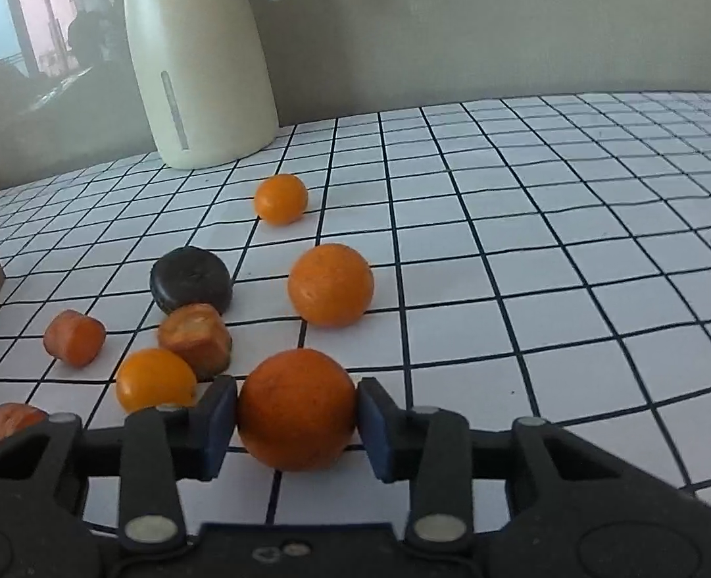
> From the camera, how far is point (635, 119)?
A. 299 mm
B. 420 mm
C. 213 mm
B.
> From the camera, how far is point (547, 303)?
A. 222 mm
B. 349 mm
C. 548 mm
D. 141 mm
A.
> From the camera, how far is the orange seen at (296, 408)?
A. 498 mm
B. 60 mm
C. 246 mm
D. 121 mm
D.
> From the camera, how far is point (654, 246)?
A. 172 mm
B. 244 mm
B.
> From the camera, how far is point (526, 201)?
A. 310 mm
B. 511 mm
A.
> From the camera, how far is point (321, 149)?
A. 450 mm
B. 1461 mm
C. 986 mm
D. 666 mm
A.
